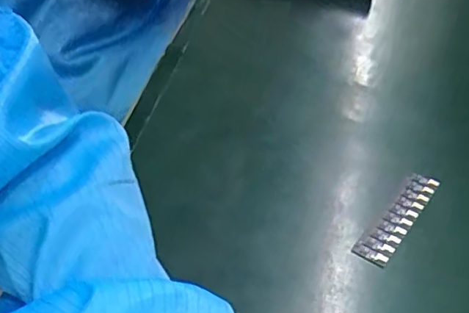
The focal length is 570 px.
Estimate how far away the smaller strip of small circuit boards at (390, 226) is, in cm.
40.6
